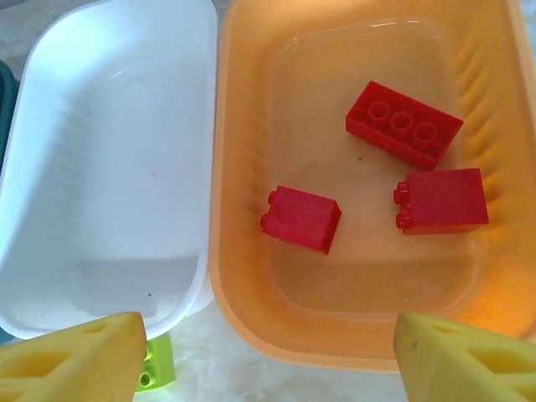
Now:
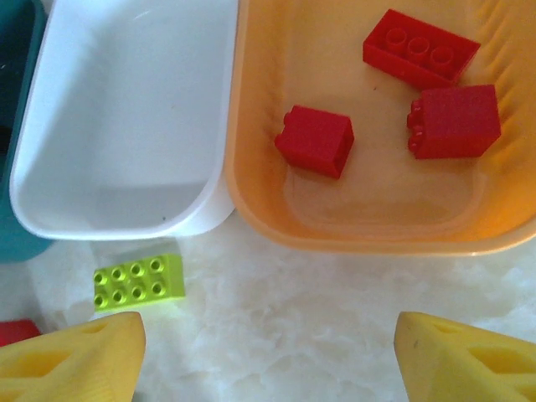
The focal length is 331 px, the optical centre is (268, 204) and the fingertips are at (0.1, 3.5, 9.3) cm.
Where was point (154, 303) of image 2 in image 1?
[143, 392]
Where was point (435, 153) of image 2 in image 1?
[424, 232]
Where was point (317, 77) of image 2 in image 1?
[301, 145]
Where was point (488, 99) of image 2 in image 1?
[474, 184]
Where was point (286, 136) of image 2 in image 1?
[273, 217]
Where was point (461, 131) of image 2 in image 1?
[448, 217]
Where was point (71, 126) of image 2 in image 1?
[48, 201]
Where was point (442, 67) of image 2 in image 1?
[426, 144]
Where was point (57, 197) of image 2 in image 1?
[35, 280]
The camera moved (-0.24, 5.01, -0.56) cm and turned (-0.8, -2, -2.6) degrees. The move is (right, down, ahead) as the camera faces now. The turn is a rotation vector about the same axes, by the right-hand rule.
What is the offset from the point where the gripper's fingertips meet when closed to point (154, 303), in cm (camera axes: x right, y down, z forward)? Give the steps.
Same point in image 1: (143, 392)
Lens distortion: small
With the camera's turn undone = (143, 392) rotated by (0.8, 2, 2.6) degrees = (149, 378)
Parallax in y = 378 - 303 = 75 px
Pixels from centre = 378 - 204 = 174 px
Depth = (focal length * move down - pixels from centre * move ahead) / parallax = (331 * 5.01 - 174 * (-0.56)) / 75 = (1658.31 - (-97.44)) / 75 = 1755.75 / 75 = 23.4 cm
Right of the camera = (x - centre x) * depth / focal length = (154 - 268) * 23.4 / 331 = -8.1 cm
Down from the camera = (y - centre y) * depth / focal length = (303 - 204) * 23.4 / 331 = 7.0 cm
From the fingertips = (right, down, depth) - fingertips = (-8.1, 7.0, 23.4) - (0.1, 3.5, 9.3) = (-8.2, 3.5, 14.1) cm
Would the fingertips close on that exact spot? no
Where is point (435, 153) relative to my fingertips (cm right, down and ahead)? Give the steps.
Same point in image 1: (424, 232)
Lens distortion: small
With the camera's turn undone = (424, 232) rotated by (0.8, 2, 2.6) degrees = (437, 235)
Parallax in y = 235 - 153 = 82 px
Pixels from centre = 235 - 204 = 31 px
Depth = (focal length * move down - pixels from centre * move ahead) / parallax = (331 * 5.01 - 31 * (-0.56)) / 82 = (1658.31 - (-17.36)) / 82 = 1675.67 / 82 = 20.4 cm
Right of the camera ≈ 10.4 cm
Down from the camera ≈ -3.2 cm
From the fingertips = (right, down, depth) - fingertips = (10.4, -3.2, 20.4) - (0.1, 3.5, 9.3) = (10.3, -6.7, 11.1) cm
Would the fingertips close on that exact spot? no
